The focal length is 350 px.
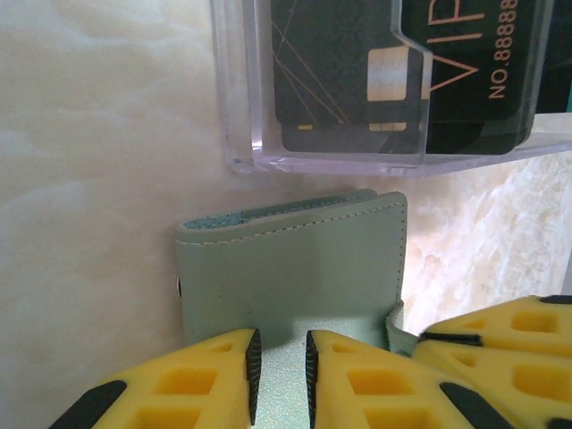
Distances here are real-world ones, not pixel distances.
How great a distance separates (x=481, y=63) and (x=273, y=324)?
7.8 centimetres

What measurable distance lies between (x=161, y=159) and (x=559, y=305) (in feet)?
0.38

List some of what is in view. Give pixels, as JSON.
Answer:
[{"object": "clear tray", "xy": [239, 134]}]

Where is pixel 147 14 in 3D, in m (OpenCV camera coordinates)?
(-0.028, -0.044, 0.075)

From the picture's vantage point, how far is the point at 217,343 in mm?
80

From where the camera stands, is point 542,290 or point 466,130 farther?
point 542,290

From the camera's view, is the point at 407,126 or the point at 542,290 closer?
the point at 407,126

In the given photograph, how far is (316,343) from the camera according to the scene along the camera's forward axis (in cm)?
8.2

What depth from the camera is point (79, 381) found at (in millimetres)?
81

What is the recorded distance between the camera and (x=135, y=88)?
0.250 ft

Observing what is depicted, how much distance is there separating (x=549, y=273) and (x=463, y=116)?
1.329 ft

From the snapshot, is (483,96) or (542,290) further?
(542,290)

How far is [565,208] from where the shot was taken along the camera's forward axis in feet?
1.21

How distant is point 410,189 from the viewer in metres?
0.16

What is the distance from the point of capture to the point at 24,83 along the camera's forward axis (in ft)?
0.21

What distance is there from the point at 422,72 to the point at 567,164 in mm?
357

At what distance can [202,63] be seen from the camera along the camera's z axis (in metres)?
0.09

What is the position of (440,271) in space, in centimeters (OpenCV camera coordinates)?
(8.9, 3.0, 19.6)
